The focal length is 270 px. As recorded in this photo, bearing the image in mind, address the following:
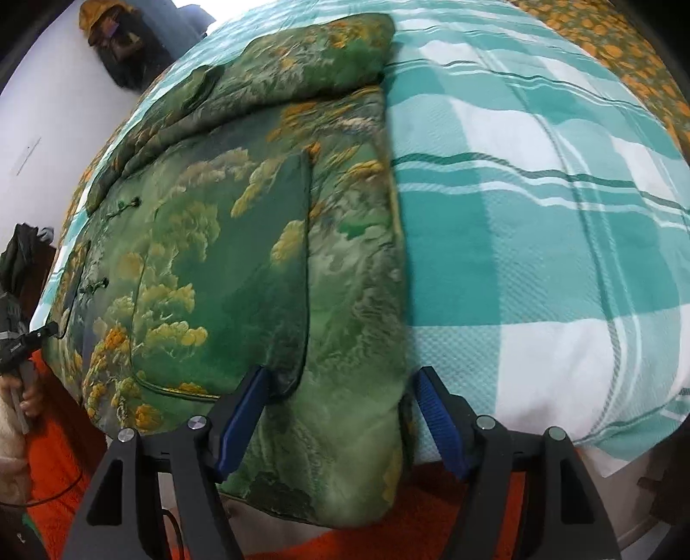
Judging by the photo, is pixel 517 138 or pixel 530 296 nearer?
pixel 530 296

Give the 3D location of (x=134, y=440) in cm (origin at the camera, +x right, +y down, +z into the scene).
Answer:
(-6.5, 4.5, 5.5)

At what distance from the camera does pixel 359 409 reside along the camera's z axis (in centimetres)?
8.7

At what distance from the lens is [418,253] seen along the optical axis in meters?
0.126

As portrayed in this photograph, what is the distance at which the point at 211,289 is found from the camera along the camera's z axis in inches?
5.10

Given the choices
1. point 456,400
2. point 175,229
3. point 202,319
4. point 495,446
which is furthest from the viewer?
point 175,229

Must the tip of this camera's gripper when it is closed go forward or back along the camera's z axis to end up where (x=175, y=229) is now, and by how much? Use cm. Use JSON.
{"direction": "forward", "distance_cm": 2.4}

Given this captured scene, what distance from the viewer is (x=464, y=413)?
2.92 inches

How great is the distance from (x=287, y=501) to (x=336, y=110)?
22.9 cm

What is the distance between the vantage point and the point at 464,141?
138mm

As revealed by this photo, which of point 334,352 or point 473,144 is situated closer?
point 334,352

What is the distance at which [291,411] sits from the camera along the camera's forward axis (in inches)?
3.87

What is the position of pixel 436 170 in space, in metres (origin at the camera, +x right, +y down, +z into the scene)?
(0.056, -0.075, 0.136)

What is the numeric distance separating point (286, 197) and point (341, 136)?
5.0 cm

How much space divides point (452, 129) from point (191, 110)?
274 mm

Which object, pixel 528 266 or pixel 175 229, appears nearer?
pixel 528 266

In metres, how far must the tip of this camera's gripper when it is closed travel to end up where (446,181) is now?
0.118

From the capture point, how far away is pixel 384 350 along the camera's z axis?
91mm

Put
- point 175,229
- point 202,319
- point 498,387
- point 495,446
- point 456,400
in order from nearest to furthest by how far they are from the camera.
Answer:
point 495,446 < point 456,400 < point 498,387 < point 202,319 < point 175,229

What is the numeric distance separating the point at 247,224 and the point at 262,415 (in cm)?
9.7

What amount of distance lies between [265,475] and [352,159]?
156 mm

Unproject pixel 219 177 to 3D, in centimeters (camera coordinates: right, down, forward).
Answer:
(-8.4, -8.2, 15.6)

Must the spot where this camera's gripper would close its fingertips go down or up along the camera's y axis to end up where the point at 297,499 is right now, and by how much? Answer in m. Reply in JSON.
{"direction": "down", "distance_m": 0.051}

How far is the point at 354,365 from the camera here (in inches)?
3.60

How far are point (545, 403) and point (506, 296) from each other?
0.058 m

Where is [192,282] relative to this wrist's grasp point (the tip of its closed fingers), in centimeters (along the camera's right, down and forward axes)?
(-8.6, -4.5, 0.6)

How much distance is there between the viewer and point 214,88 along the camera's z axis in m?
0.224
